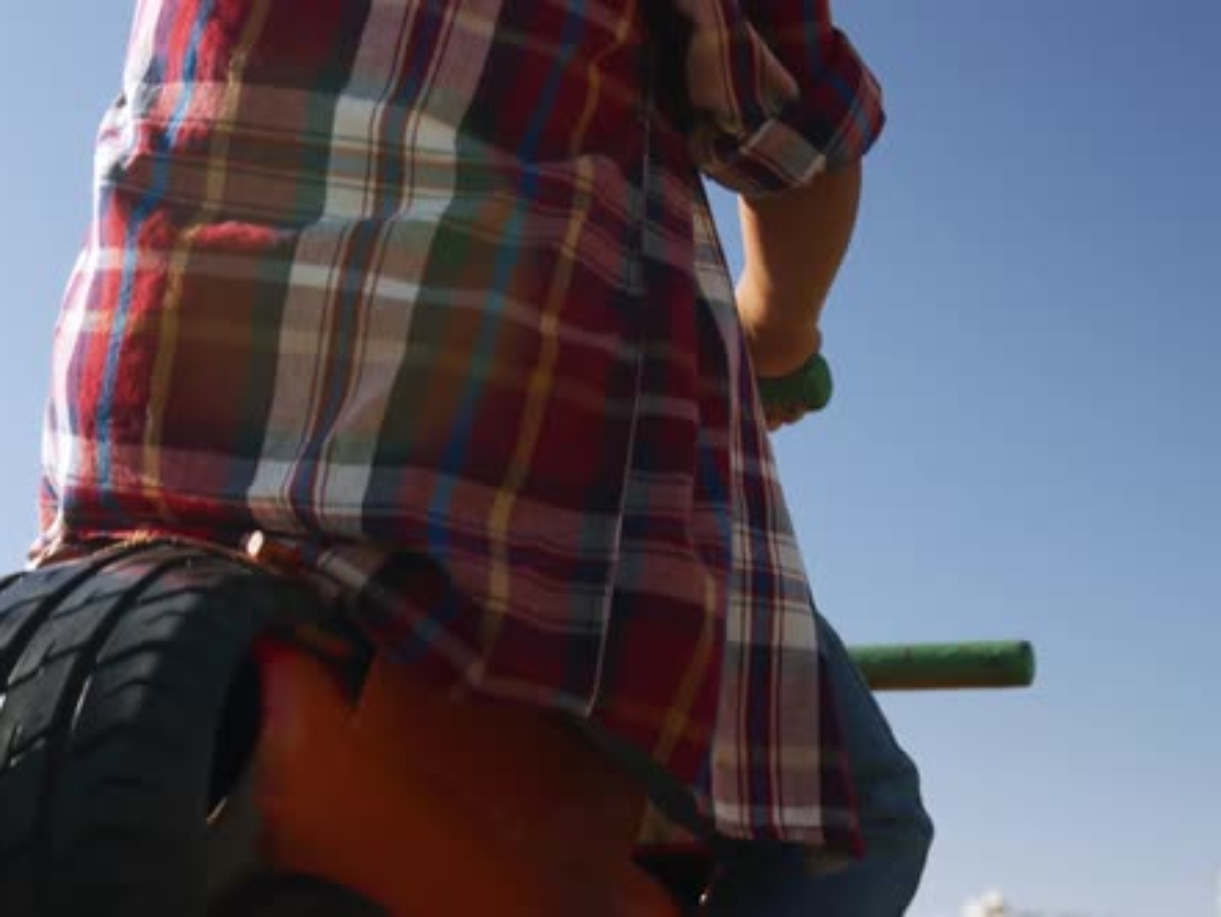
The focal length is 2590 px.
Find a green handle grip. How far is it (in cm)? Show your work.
Position in the image: (946, 667)
Endpoints: (854, 664), (1034, 664)
Size in pixels = 1034 - 854 = 180 px
True size ≈ 11.0 cm
Distance = focal length × true size / size in pixels = 2590 × 11.0 / 180 = 158.3 cm
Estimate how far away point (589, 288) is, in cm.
114.9
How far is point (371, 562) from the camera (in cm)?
107.8
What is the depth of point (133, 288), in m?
1.120
